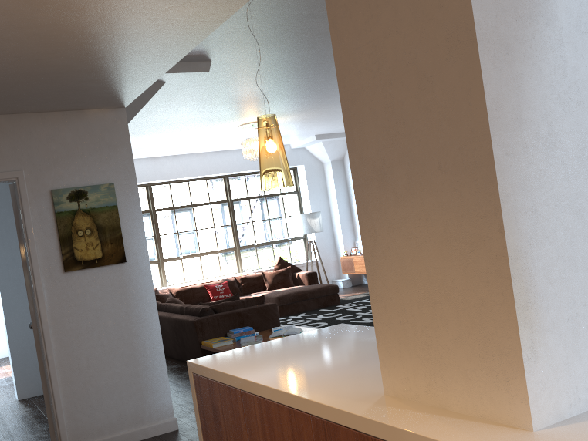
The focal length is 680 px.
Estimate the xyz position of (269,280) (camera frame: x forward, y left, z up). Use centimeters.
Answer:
(1186, 42, -104)

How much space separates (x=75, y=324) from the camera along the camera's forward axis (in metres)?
4.91

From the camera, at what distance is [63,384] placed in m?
4.84

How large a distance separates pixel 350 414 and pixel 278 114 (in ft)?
26.4

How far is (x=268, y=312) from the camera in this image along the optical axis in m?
7.85

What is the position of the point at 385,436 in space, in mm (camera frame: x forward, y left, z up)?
(1865, -251, -594)

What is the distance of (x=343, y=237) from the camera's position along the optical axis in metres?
13.7

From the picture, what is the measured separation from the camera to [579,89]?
179cm

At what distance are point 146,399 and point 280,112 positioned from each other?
212 inches

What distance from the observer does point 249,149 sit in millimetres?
10190

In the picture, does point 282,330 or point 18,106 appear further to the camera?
point 282,330

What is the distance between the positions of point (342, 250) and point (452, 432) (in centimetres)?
1211

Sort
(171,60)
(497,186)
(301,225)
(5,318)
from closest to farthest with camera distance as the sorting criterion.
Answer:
(497,186) < (171,60) < (5,318) < (301,225)

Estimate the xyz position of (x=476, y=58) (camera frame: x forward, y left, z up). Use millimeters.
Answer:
(1641, -431, 381)

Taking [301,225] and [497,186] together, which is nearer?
[497,186]

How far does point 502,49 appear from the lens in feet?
5.48

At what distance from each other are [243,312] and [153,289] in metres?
2.60

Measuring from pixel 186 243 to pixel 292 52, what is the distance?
278 inches

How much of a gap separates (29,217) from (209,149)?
25.4ft

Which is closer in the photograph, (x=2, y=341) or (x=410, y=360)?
(x=410, y=360)

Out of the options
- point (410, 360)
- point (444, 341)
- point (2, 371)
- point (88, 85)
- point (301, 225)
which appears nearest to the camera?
point (444, 341)

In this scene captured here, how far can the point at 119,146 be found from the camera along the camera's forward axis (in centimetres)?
517

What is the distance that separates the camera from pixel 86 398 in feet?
16.1
